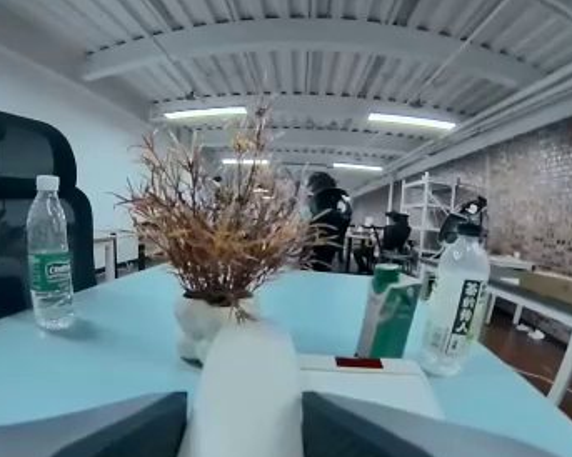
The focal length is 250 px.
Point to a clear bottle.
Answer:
[454,302]

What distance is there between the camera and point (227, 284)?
24.0 centimetres

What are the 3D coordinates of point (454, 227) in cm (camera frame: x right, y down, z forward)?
(190.5, -5.1, 266.5)

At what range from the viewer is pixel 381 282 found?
0.27 m

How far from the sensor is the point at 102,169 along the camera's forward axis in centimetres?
289.7

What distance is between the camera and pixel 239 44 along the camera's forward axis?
216.7 centimetres

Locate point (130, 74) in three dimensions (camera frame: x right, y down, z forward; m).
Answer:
(-1.946, -2.116, 2.740)

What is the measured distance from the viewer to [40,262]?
0.829 feet

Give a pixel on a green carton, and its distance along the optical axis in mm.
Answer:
[391, 312], 257 mm

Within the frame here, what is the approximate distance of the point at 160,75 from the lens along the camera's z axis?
2905mm

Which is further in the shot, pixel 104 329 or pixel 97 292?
pixel 97 292

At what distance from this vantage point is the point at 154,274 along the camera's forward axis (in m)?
0.65

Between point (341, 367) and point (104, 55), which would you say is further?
point (104, 55)

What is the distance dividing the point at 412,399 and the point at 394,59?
3.47m

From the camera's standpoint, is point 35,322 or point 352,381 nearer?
point 352,381

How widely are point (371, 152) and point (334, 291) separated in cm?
469.5

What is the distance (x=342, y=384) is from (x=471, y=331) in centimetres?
22.2

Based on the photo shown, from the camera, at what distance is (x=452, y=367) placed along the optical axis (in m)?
0.27

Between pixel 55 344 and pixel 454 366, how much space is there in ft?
1.71
